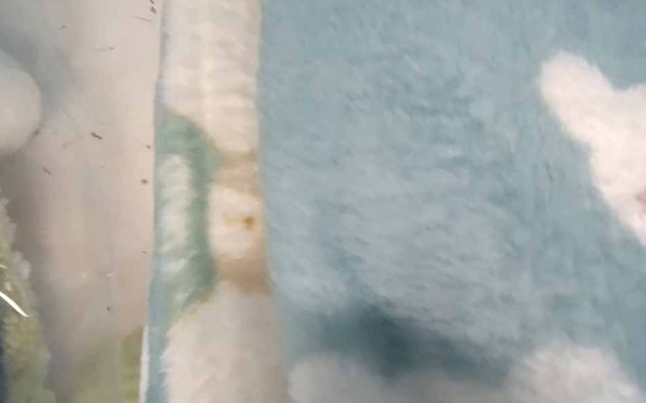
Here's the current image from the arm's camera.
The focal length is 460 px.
* **the spot at pixel (76, 258) distance from viewpoint:** 21.8 cm.
* **the spot at pixel (219, 17) distance to camera:** 13.6 cm.
* **depth to the spot at pixel (489, 250):** 9.6 cm.
* **measured depth of the spot at pixel (454, 306):** 9.5 cm.
* **the spot at pixel (586, 79) observed depth:** 10.9 cm.
* **range the spot at pixel (454, 306) to the spot at pixel (489, 250):** 1.4 cm.
* **distance the spot at pixel (104, 232) to the spot at pixel (219, 17):** 12.8 cm.
